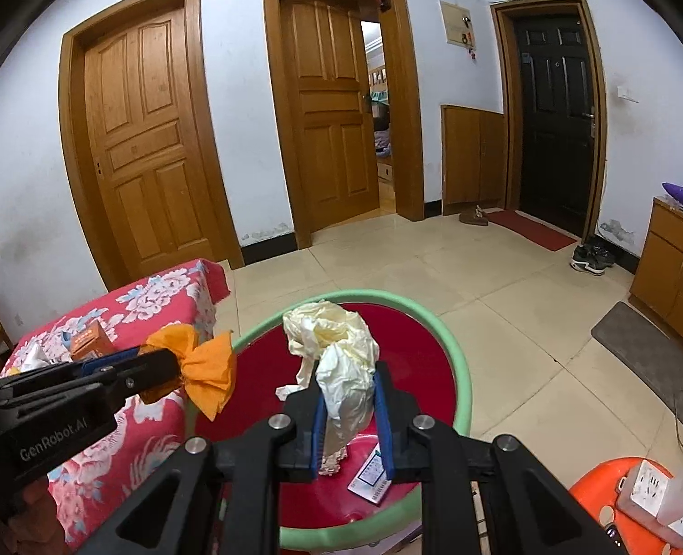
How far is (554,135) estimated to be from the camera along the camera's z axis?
4.941 ft

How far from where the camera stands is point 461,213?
6.609 ft

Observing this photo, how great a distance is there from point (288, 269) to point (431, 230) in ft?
3.239

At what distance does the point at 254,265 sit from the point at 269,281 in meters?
0.265

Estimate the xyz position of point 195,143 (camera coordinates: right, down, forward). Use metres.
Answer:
(-0.881, -0.829, 1.386)

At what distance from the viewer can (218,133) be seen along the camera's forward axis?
1272 millimetres

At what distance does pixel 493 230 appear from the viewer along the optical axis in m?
1.740

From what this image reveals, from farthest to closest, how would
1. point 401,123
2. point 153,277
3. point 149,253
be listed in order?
point 401,123, point 149,253, point 153,277

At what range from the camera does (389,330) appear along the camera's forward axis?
0.892 ft

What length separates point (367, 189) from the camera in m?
2.196

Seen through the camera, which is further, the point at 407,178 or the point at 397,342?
the point at 407,178

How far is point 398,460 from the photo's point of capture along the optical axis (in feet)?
0.205

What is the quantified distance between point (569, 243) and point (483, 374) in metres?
1.498

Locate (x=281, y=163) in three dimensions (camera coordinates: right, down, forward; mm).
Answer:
(-342, -660, 1489)

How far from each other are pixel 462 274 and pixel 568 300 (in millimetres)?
566

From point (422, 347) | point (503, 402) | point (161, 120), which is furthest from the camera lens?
point (161, 120)

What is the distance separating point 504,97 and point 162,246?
2859 mm

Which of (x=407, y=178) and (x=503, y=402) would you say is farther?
(x=407, y=178)

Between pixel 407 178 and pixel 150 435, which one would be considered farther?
pixel 407 178

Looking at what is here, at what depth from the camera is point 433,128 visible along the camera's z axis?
170.3 cm

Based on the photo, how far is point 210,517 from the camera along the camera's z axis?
4.6 cm

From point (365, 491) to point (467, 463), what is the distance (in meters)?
0.325

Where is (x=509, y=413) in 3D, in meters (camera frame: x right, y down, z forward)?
(0.485, 0.382, 0.626)
